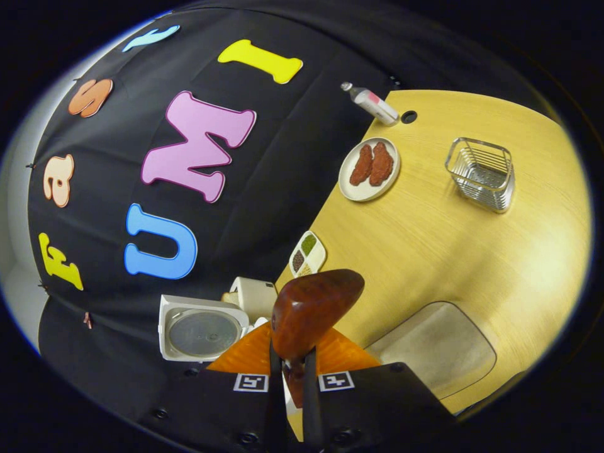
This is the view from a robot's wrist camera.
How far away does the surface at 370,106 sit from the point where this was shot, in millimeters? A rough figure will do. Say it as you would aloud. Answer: four hundred nineteen millimetres
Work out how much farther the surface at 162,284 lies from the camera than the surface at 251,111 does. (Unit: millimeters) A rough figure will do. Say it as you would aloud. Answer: ninety-three millimetres
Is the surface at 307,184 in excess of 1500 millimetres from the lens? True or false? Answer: false
